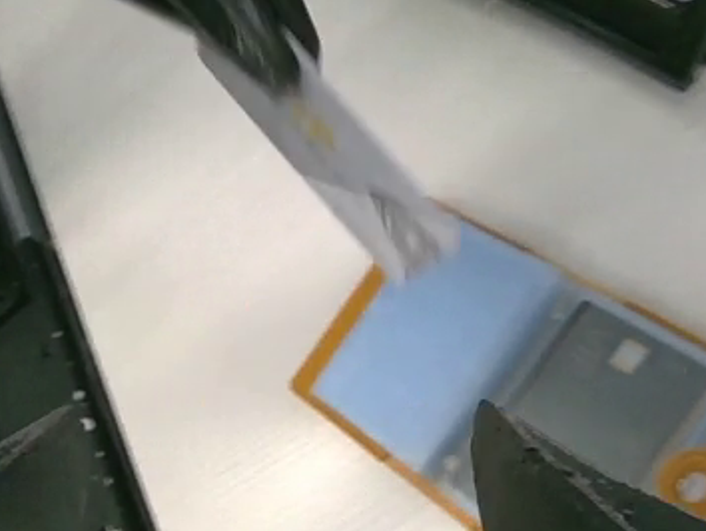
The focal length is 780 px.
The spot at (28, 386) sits 41.9 cm from the camera.
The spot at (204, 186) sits 42.3 cm from the camera.
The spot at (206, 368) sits 37.4 cm from the camera.
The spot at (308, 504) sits 32.2 cm from the camera.
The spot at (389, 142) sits 38.0 cm from the camera.
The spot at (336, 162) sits 18.5 cm from the camera.
